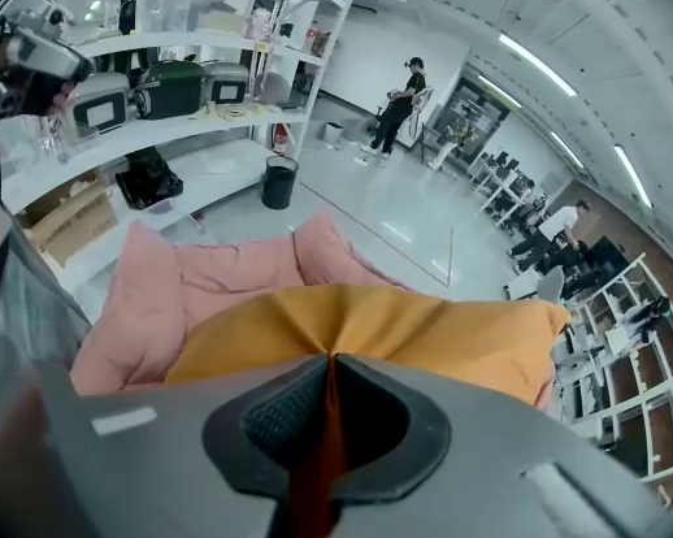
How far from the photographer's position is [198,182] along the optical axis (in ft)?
3.424

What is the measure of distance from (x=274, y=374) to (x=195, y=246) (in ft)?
2.174

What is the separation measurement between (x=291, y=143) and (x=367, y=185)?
3.344ft

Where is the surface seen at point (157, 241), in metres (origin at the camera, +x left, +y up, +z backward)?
(0.466, 0.068, -0.404)

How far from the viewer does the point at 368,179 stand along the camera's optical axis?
89.59 inches

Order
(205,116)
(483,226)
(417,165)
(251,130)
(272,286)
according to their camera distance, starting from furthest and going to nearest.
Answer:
(417,165), (483,226), (251,130), (205,116), (272,286)

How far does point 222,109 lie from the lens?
0.795 metres

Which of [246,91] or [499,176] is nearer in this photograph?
[246,91]

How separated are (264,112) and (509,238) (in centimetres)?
460.7

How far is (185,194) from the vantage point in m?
0.962

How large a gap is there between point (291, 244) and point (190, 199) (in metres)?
0.830

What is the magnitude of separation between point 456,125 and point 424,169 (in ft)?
4.774

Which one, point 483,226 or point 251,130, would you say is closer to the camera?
point 251,130

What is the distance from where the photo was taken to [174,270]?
42.8 centimetres

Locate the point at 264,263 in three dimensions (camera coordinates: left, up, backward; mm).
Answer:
(234, 18, -617)

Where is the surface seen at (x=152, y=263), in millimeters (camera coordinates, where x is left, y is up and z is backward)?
(427, 9, -358)

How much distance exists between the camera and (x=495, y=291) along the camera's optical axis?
187.6 cm

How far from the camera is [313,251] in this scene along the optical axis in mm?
584

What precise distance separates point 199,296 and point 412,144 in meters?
4.901

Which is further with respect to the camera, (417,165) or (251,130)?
(417,165)

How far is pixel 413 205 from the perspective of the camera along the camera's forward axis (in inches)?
90.39

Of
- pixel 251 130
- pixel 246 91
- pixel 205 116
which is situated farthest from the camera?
pixel 251 130

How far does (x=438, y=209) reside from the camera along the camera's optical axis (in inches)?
98.86
